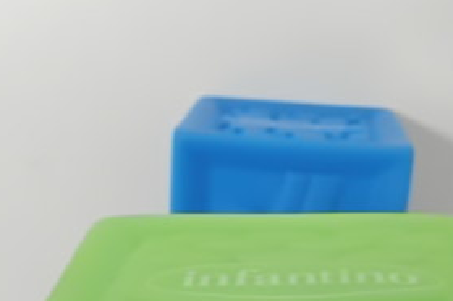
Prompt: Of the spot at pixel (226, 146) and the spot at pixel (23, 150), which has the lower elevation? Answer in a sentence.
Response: Of the spot at pixel (226, 146) and the spot at pixel (23, 150), the spot at pixel (23, 150) is lower.

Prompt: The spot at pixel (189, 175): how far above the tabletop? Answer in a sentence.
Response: Measured up from the tabletop, the spot at pixel (189, 175) is at 4.8 cm.

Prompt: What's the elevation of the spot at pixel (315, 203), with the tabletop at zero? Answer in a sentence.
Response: Measured up from the tabletop, the spot at pixel (315, 203) is at 4.8 cm.

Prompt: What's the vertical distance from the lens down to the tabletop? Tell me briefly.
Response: The lens's height over the tabletop is 22.5 cm.

